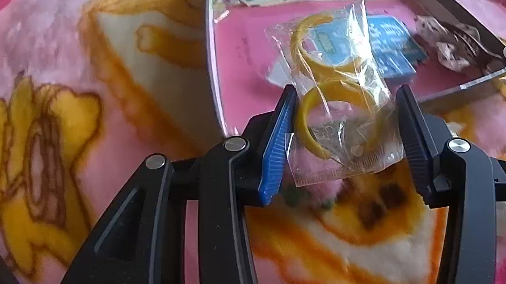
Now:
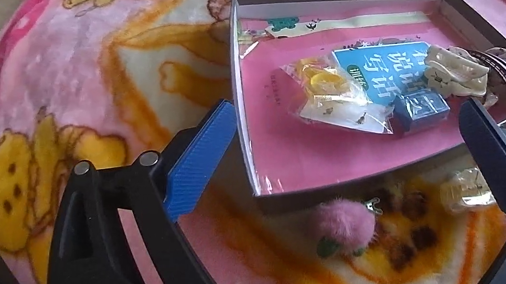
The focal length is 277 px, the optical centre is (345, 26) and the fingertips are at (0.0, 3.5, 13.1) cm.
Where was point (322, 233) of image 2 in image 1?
[288, 182]
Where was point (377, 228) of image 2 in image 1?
[345, 182]
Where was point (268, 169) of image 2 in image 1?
[237, 121]
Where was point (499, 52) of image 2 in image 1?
[464, 28]
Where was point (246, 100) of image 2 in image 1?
[218, 59]
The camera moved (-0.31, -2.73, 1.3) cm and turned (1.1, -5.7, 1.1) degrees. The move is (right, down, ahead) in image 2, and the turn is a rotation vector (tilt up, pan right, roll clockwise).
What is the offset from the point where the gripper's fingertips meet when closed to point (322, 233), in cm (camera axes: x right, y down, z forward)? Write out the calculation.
In image 1: (288, 182)
Lens distortion: too large to triangulate
Depth by eye: about 11.8 cm
Right of the camera: about -1.2 cm
Down from the camera: about 11.2 cm
Offset = (right, down, depth) - fingertips = (-1.2, 11.2, 11.8) - (0.0, 3.5, 13.1) = (-1.2, 7.7, -1.3) cm
Would the fingertips close on that exact spot? no
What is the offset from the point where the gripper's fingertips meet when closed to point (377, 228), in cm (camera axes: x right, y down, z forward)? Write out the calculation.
In image 1: (345, 182)
Lens distortion: too large to triangulate
Depth by eye: about 14.8 cm
Right of the camera: about 2.2 cm
Down from the camera: about 13.6 cm
Offset = (right, down, depth) - fingertips = (2.2, 13.6, 14.8) - (0.0, 3.5, 13.1) = (2.2, 10.1, 1.7) cm
Would the fingertips close on that exact spot? no
